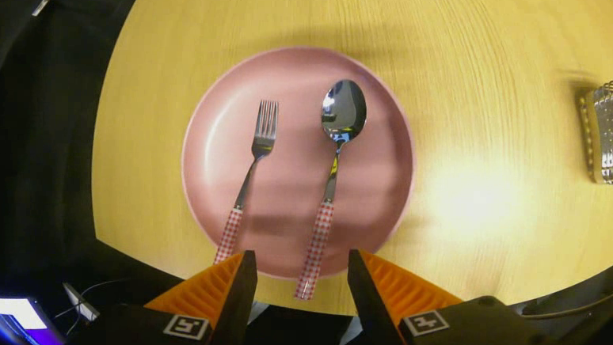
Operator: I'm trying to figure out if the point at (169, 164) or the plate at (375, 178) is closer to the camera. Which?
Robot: the plate at (375, 178)
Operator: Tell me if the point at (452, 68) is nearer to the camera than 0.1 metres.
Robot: no
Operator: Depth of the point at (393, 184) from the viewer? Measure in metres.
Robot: approximately 0.185 metres
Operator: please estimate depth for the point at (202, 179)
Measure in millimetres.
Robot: approximately 238 millimetres
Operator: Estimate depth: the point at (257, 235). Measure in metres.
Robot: approximately 0.226 metres
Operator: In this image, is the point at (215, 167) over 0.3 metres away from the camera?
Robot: no
